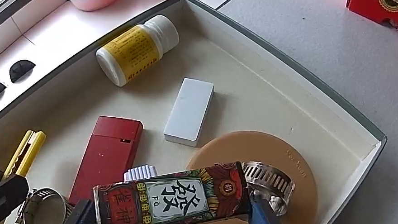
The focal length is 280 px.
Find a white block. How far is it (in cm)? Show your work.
Position in the image: (188, 111)
Edge pixels: (172, 106), (205, 116)
Size in the image = sqrt((205 - 172)^2 + (116 - 106)^2) = 34 px
Physical size ≈ 2.4 cm
Depth = focal length * physical size / size in the image = 280 * 2.4 / 34 = 19.8 cm
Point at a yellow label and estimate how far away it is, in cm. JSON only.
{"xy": [136, 57], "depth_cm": 20.3}
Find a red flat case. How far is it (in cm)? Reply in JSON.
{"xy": [109, 156], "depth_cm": 18.0}
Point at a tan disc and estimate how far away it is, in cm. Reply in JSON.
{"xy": [304, 199], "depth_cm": 14.7}
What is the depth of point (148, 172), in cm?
16.6
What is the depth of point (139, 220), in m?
0.110
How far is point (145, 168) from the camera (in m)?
0.167
